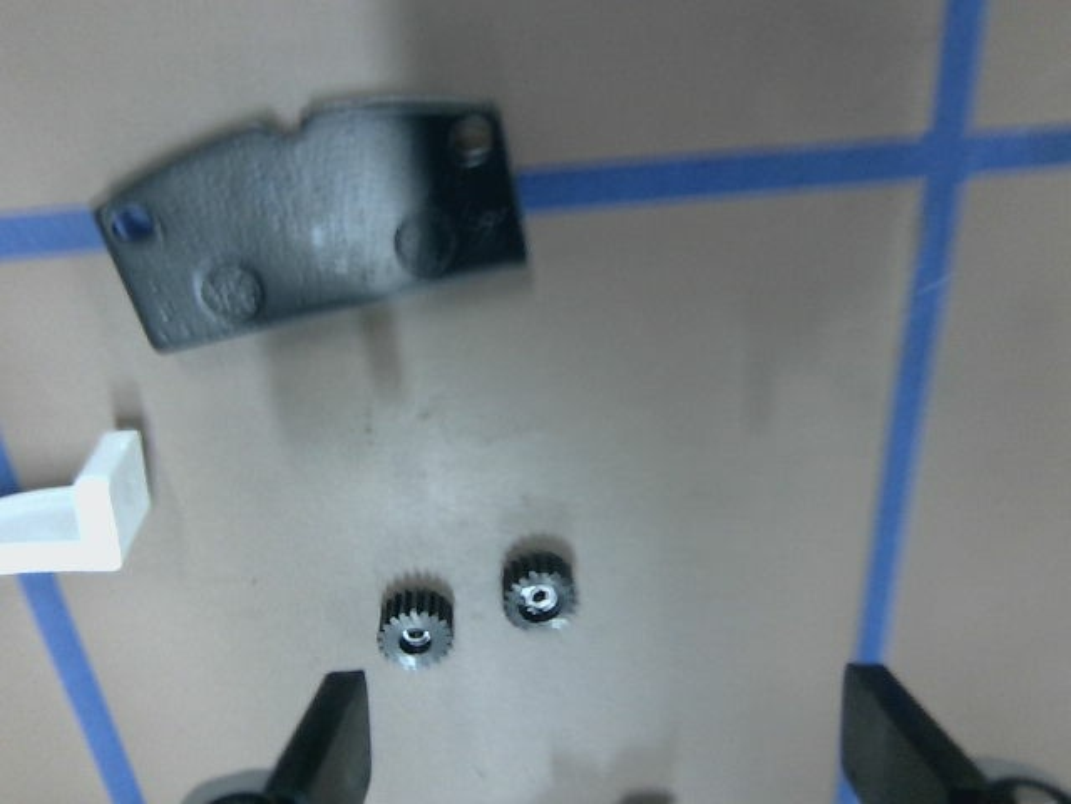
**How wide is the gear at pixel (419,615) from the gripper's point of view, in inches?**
It's about 0.8 inches across.

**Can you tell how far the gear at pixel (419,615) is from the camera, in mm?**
It's about 226 millimeters away.

